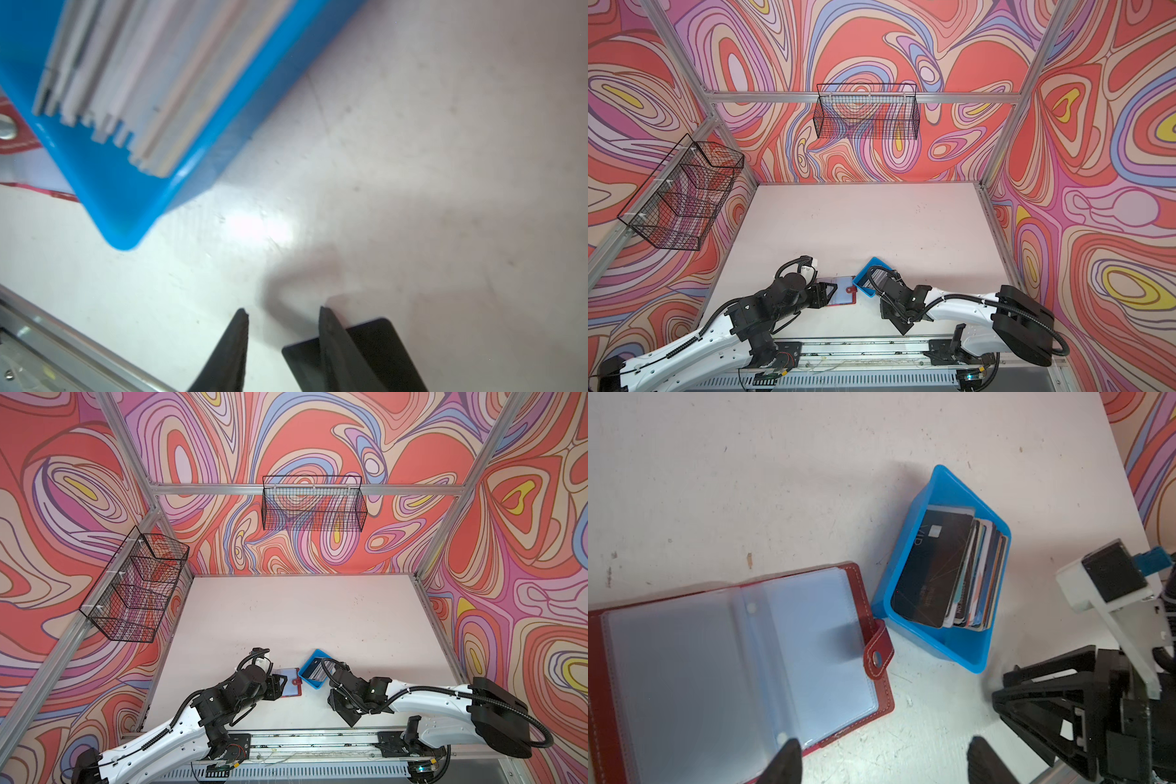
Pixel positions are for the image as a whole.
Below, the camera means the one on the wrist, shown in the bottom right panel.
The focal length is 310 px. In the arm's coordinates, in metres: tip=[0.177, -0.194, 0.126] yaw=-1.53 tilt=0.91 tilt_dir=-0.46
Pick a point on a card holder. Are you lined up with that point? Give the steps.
Card holder: pixel (590, 717)
Where the gripper would land, going straight down: (783, 723)
Error right in the image ~ -0.088 m
Error up in the image ~ 0.008 m
Image right, in the arm's axes = (cos(yaw), sin(yaw)) = (cos(-1.53), sin(-1.53)) = (0.041, -0.999)
Image up, in the arm's axes = (-sin(yaw), cos(yaw)) = (0.999, 0.041)
Move = error right * image right + error up * image up = -0.088 * (0.041, -0.999) + 0.008 * (0.999, 0.041) = (0.004, 0.088) m
Target = tip + move = (0.177, -0.194) + (0.004, 0.088) = (0.181, -0.106) m
Length of the move = sqrt(0.004**2 + 0.088**2) = 0.088 m
Lined up (within 0.02 m)? 0.088 >= 0.02, so no
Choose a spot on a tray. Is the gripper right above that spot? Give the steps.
Tray: pixel (944, 642)
Where the gripper would land, going straight down: (783, 723)
Error right in the image ~ 0.105 m
Error up in the image ~ 0.047 m
Image right, in the arm's axes = (cos(yaw), sin(yaw)) = (cos(-1.53), sin(-1.53)) = (0.041, -0.999)
Image up, in the arm's axes = (-sin(yaw), cos(yaw)) = (0.999, 0.041)
Move = error right * image right + error up * image up = 0.105 * (0.041, -0.999) + 0.047 * (0.999, 0.041) = (0.051, -0.103) m
Target = tip + move = (0.177, -0.194) + (0.051, -0.103) = (0.228, -0.297) m
Length of the move = sqrt(0.051**2 + (-0.103)**2) = 0.115 m
Lined up (within 0.02 m)? 0.115 >= 0.02, so no
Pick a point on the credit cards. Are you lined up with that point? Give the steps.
Credit cards: pixel (934, 566)
Where the gripper would land, going straight down: (783, 723)
Error right in the image ~ 0.095 m
Error up in the image ~ 0.099 m
Image right, in the arm's axes = (cos(yaw), sin(yaw)) = (cos(-1.53), sin(-1.53)) = (0.041, -0.999)
Image up, in the arm's axes = (-sin(yaw), cos(yaw)) = (0.999, 0.041)
Move = error right * image right + error up * image up = 0.095 * (0.041, -0.999) + 0.099 * (0.999, 0.041) = (0.103, -0.091) m
Target = tip + move = (0.177, -0.194) + (0.103, -0.091) = (0.280, -0.285) m
Length of the move = sqrt(0.103**2 + (-0.091)**2) = 0.137 m
Lined up (within 0.02 m)? 0.137 >= 0.02, so no
